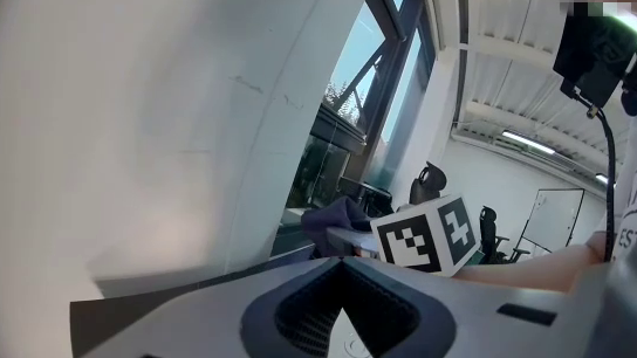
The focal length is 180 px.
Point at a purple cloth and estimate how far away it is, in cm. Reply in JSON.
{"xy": [343, 213], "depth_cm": 28.4}
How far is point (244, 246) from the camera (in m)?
0.271
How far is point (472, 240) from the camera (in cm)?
15.0
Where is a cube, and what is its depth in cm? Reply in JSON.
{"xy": [429, 236], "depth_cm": 13.6}
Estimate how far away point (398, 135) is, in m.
1.834
